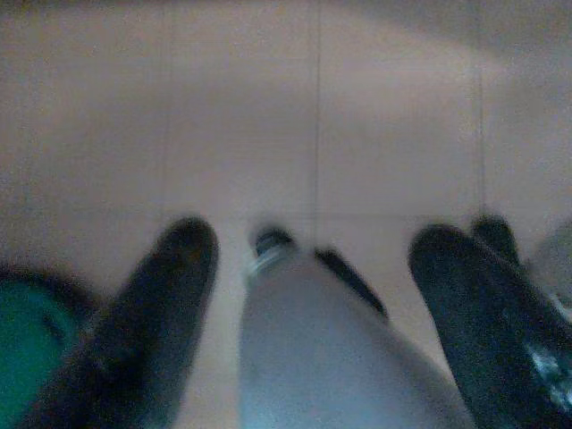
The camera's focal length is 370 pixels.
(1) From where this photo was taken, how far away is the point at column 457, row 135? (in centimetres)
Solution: 60.0 cm.
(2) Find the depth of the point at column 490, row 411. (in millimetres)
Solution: 68 mm.
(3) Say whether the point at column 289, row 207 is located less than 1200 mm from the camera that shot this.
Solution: Yes.
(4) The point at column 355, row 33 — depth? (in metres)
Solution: 0.616 m.
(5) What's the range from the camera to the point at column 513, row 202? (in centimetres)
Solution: 59.2 cm.
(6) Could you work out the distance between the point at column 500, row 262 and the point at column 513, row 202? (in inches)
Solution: 24.0 in.
